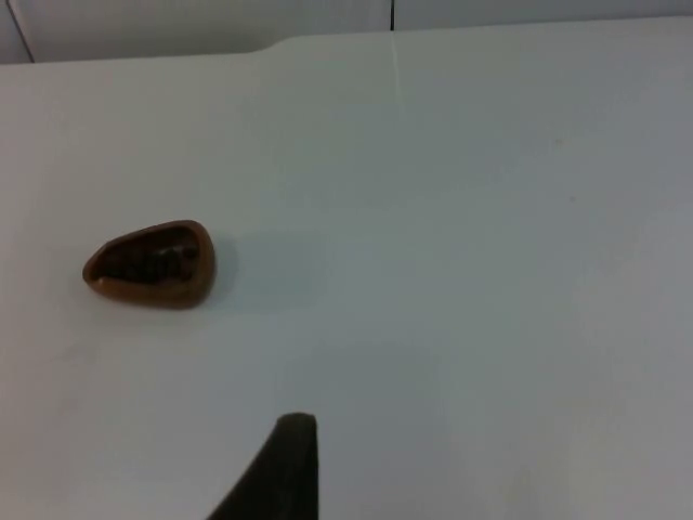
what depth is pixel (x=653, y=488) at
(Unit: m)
0.390
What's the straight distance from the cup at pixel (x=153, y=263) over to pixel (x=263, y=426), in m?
0.163
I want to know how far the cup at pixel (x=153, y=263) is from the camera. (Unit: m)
0.504
